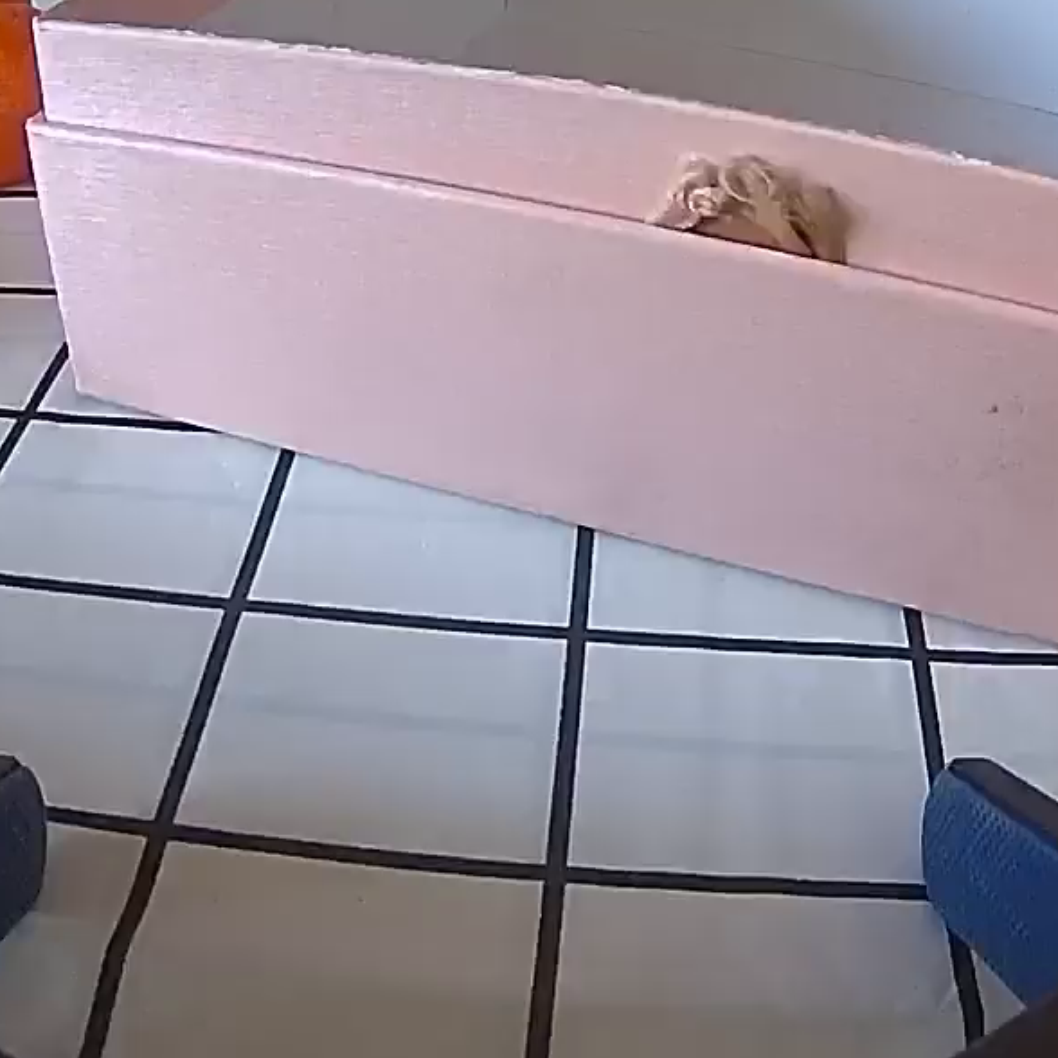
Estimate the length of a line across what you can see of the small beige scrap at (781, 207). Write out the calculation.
True span ≈ 2.1 cm
Opposite edges: (676, 185), (848, 221)
Apparent span = √((848 − 676)² + (221 − 185)²) = 176 px
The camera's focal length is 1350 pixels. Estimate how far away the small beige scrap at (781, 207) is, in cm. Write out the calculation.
Depth = focal length × true span ÷ apparent span = 1350 × 2.1 ÷ 176 = 16.1 cm
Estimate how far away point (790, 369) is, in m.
0.168
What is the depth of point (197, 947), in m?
0.144
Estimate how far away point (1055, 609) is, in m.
0.174
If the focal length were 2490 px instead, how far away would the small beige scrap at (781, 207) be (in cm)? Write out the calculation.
Depth = focal length × true span ÷ apparent span = 2490 × 2.1 ÷ 176 = 29.7 cm
